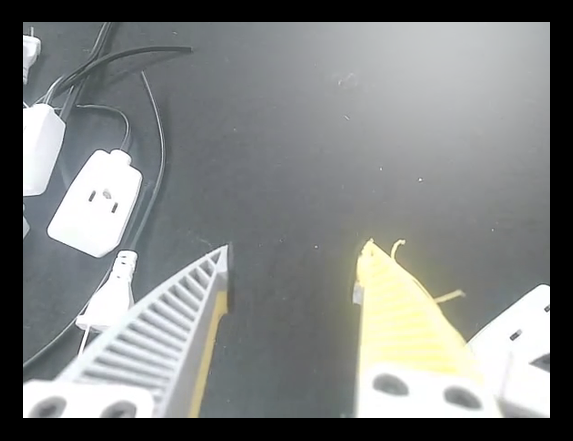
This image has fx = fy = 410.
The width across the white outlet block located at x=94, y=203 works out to 32 mm.
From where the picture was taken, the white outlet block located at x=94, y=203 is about 202 mm away.
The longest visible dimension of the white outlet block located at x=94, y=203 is 57 mm.
